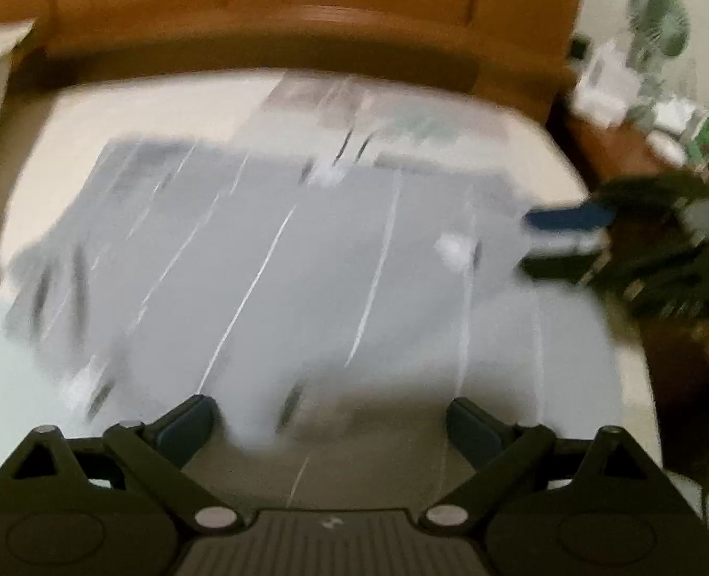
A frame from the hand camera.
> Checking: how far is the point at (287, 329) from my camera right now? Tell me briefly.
The point at (287, 329) sits about 6.0 inches away.
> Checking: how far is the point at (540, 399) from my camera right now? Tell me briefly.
The point at (540, 399) sits about 5.6 inches away.
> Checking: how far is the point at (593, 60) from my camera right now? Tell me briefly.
The point at (593, 60) sits about 14.0 inches away.
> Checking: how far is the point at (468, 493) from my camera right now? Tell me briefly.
The point at (468, 493) sits about 2.6 inches away.
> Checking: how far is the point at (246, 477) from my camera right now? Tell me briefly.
The point at (246, 477) sits about 4.6 inches away.
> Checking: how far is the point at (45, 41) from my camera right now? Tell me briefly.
The point at (45, 41) sits about 13.2 inches away.
